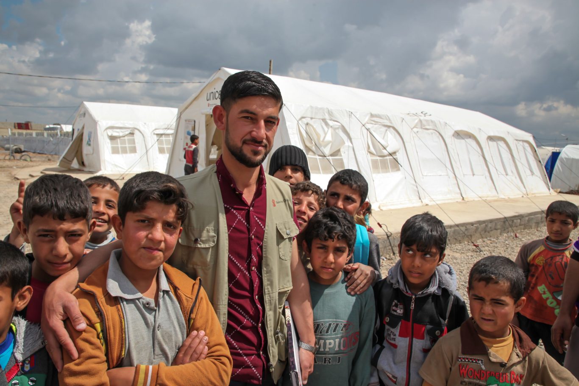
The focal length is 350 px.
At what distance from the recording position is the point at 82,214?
57.2 inches

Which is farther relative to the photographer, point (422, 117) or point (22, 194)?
point (422, 117)

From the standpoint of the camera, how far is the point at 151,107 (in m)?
18.6

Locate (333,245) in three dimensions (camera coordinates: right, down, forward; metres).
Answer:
(0.24, 0.28, 1.87)

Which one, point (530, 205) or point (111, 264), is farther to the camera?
point (530, 205)

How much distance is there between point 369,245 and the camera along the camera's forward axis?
2215 millimetres

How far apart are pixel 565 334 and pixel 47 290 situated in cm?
273

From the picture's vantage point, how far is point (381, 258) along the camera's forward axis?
6016 mm

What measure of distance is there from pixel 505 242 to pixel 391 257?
316 cm

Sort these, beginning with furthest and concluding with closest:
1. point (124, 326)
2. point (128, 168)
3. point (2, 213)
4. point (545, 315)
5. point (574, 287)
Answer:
point (128, 168), point (2, 213), point (545, 315), point (574, 287), point (124, 326)

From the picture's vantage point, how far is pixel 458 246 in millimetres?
6961

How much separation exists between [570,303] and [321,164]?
5788 millimetres

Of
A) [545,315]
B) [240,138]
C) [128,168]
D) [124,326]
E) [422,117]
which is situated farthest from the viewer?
[128,168]

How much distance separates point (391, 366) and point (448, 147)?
30.6ft

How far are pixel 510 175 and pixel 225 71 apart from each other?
9658 mm

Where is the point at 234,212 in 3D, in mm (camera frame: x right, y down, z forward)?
(-243, 88, 1562)

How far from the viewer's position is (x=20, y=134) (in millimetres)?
47750

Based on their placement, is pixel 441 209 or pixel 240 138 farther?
pixel 441 209

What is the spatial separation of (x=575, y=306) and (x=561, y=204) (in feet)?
3.40

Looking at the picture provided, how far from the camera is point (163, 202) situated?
136cm

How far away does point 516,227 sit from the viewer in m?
8.38

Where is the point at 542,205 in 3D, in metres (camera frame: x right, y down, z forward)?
(7.32, 0.36, 10.20)

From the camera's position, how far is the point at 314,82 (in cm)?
1018
